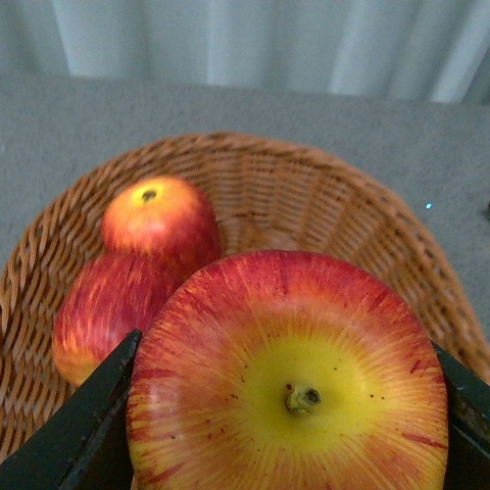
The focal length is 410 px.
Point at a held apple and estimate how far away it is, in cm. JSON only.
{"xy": [287, 379], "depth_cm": 7.3}
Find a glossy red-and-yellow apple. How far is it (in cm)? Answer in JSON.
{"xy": [287, 357], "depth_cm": 7.4}
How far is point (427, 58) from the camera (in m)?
0.460
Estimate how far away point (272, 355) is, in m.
0.073
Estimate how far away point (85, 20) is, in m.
0.425
